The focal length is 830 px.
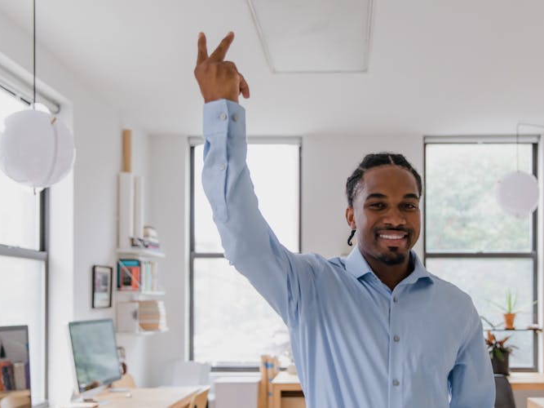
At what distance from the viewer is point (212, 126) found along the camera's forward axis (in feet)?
3.96

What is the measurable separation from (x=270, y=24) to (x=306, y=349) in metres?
3.03

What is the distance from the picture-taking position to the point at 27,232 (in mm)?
4978

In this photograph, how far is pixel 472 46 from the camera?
4676mm

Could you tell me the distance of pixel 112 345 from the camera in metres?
5.23

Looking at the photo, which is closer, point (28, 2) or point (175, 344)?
point (28, 2)

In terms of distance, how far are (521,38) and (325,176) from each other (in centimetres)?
310

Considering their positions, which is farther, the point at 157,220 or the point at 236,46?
the point at 157,220

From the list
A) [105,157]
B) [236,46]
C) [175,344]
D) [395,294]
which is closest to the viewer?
[395,294]

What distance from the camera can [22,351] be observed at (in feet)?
11.3

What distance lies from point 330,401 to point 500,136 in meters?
6.43

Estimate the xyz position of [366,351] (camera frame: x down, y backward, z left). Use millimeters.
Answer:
(254, -1425, -163)

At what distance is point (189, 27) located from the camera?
4.36 m

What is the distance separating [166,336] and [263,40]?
3.66 meters

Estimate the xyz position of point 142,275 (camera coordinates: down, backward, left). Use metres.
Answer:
(0.55, -6.39, 1.00)

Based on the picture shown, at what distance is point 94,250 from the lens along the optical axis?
18.7ft

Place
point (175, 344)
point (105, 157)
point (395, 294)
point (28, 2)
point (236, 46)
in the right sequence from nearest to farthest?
point (395, 294) → point (28, 2) → point (236, 46) → point (105, 157) → point (175, 344)

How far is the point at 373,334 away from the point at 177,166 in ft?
20.3

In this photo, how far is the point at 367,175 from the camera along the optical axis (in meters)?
1.55

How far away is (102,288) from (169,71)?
5.40ft

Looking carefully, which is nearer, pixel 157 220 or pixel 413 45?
pixel 413 45

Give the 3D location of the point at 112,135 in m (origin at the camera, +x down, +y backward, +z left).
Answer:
(-0.51, -6.21, 1.19)

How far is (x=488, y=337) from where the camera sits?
6.61m
